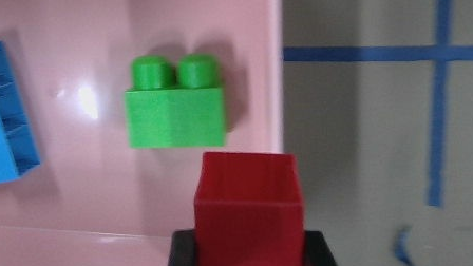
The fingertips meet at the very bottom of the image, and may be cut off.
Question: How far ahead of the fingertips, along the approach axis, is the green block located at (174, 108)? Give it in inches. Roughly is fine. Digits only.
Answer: 6

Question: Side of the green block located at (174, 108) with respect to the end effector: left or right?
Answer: left

